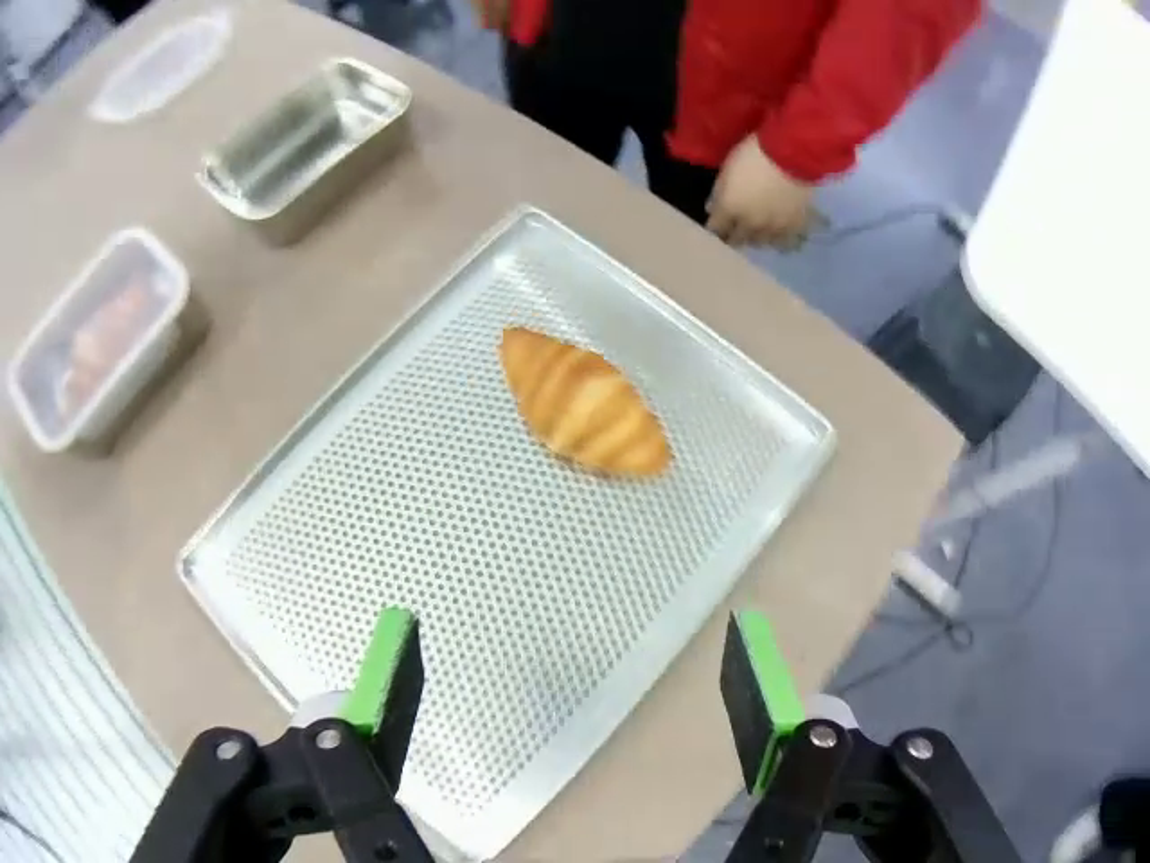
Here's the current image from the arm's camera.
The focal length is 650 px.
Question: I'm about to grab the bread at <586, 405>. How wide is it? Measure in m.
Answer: Roughly 0.070 meters

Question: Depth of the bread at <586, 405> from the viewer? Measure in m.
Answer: Roughly 0.421 meters

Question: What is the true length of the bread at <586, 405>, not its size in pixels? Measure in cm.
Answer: Roughly 14.5 centimeters

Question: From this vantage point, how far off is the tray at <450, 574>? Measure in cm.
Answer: Roughly 43.3 centimeters

